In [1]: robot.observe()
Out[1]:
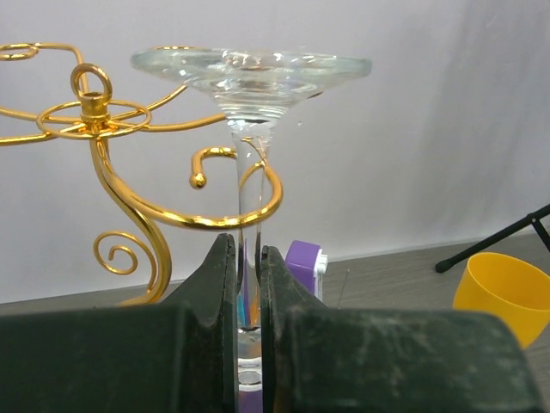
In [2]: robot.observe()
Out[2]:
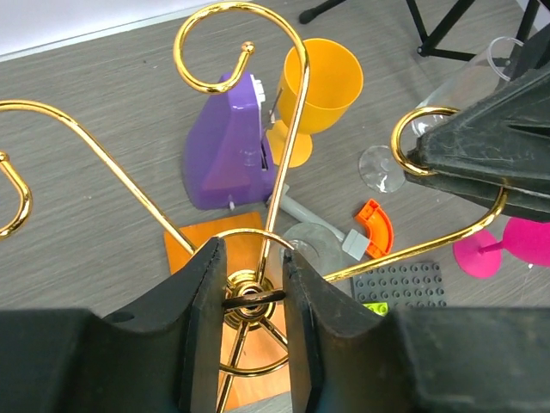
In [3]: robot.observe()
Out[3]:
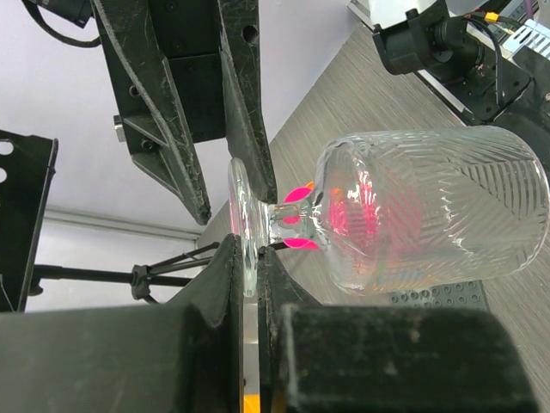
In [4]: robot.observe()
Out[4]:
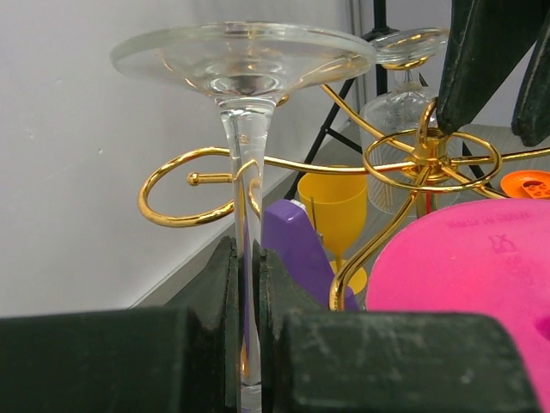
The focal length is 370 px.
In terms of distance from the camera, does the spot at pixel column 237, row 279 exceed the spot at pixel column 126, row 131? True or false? false
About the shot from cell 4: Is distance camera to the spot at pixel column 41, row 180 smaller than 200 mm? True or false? false
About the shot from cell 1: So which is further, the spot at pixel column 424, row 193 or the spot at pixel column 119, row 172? spot at pixel column 424, row 193
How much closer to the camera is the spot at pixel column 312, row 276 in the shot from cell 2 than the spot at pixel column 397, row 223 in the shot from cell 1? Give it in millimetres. 573
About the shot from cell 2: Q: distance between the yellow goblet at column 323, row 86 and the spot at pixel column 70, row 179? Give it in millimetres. 333
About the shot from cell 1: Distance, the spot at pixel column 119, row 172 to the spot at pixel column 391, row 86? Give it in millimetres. 400
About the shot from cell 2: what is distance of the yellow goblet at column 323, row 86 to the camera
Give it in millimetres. 416
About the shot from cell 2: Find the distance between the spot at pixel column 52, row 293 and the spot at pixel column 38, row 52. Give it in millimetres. 335
